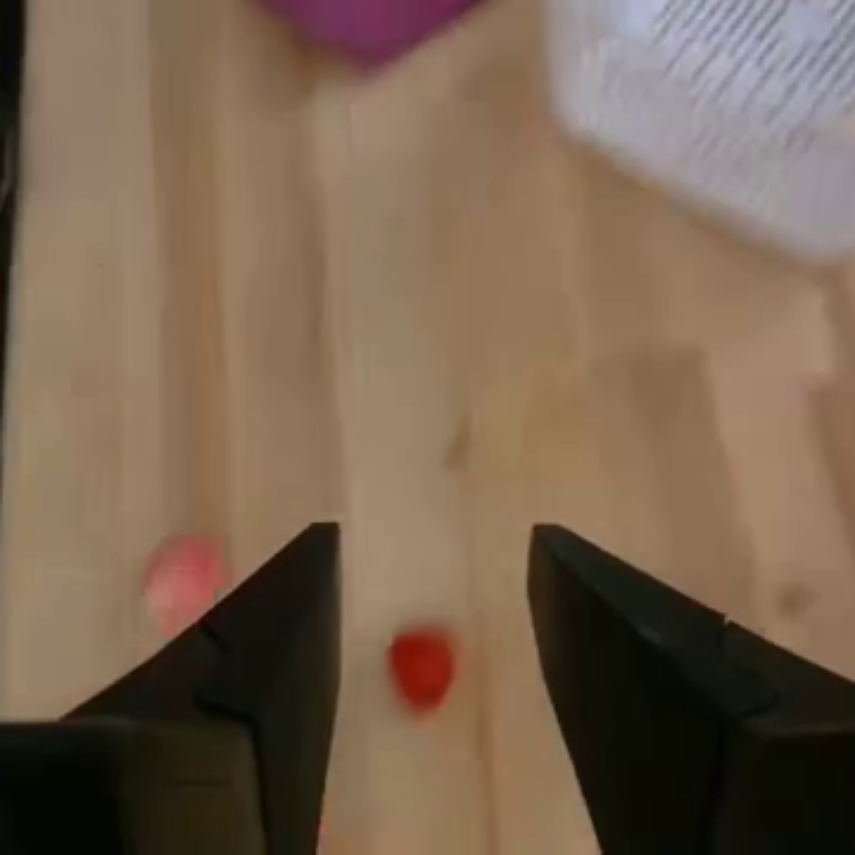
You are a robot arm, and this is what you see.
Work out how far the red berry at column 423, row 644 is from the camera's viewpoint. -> about 261 mm
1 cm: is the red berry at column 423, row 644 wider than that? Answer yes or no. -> yes
